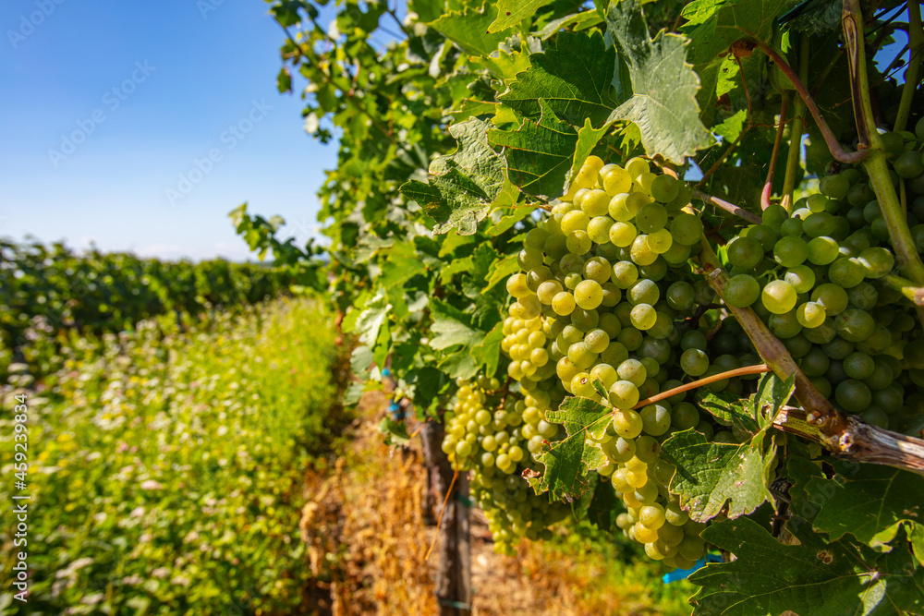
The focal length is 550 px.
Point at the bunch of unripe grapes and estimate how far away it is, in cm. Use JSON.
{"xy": [621, 328], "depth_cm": 25.1}
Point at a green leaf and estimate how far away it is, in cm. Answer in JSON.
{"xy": [567, 80], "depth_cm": 24.9}
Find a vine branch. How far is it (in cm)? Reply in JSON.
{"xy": [728, 207], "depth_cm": 24.6}
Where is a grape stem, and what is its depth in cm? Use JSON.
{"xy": [796, 129], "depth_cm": 24.2}
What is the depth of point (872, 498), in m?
0.20
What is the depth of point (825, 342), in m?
0.21
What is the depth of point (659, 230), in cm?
22.3
